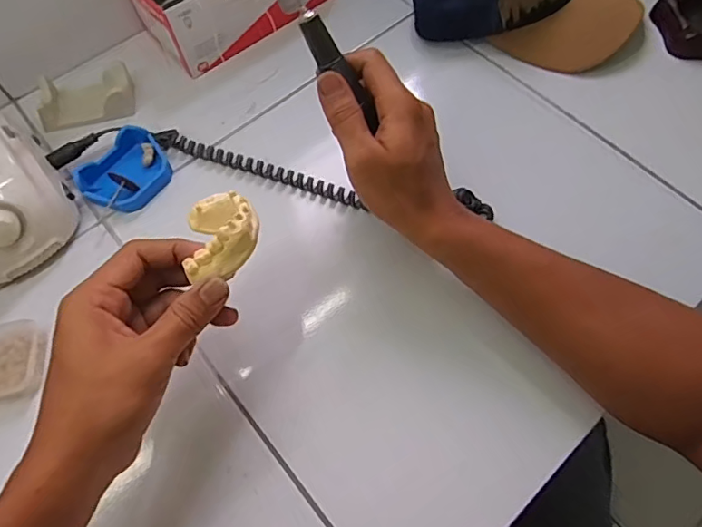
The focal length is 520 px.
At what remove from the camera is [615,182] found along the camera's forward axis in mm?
506

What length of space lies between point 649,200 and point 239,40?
43.4 cm

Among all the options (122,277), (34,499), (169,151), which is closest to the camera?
(34,499)

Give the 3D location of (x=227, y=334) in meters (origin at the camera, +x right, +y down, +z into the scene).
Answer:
(-0.098, 0.055, 0.425)

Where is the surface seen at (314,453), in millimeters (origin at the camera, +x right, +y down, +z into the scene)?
(-26, 135, 390)

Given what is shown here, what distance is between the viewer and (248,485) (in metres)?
0.385

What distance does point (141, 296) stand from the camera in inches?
14.05

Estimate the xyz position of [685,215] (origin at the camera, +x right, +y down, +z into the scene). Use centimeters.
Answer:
(30.4, -4.5, 46.7)

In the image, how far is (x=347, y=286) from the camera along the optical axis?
17.01 inches

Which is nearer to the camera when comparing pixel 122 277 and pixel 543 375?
pixel 122 277

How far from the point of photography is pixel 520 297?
0.367m

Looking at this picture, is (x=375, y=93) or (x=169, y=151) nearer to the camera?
(x=375, y=93)

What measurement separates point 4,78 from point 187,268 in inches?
14.07

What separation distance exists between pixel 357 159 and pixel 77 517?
269 mm

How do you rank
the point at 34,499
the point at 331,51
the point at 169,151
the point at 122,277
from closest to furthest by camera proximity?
1. the point at 34,499
2. the point at 122,277
3. the point at 331,51
4. the point at 169,151

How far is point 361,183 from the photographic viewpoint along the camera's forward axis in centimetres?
36.5

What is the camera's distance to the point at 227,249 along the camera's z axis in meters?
0.328

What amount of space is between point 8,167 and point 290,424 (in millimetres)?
307

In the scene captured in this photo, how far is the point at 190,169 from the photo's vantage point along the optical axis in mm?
497

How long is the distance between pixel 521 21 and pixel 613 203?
0.211m

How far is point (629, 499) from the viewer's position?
1055mm

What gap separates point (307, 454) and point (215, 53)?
0.382 meters

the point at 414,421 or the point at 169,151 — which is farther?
the point at 169,151
